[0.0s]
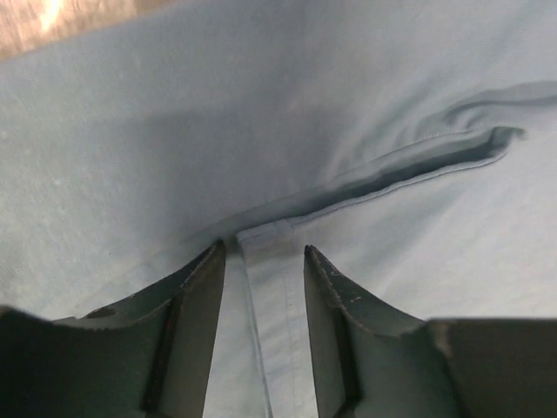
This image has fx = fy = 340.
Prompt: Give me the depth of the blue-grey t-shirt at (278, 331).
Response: roughly 0.193 metres

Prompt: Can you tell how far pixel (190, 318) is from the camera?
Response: roughly 0.092 metres

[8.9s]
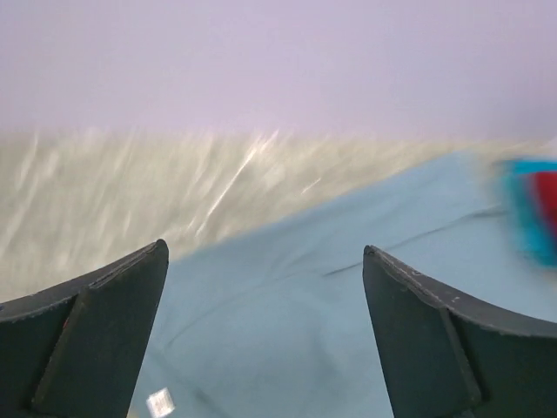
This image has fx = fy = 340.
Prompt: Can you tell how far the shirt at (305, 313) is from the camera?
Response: roughly 0.453 metres

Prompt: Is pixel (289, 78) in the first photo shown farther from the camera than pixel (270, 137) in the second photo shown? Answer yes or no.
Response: no

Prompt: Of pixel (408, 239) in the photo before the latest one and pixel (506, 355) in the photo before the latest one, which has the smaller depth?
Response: pixel (506, 355) in the photo before the latest one

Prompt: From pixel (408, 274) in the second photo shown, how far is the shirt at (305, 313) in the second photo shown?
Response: roughly 0.365 metres

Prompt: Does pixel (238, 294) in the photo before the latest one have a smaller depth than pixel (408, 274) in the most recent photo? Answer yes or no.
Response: no

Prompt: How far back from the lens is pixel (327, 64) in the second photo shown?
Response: roughly 0.445 metres

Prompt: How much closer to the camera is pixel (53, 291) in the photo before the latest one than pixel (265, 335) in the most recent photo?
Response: 0.293 metres

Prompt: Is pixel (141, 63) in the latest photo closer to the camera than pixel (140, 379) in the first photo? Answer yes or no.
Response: no

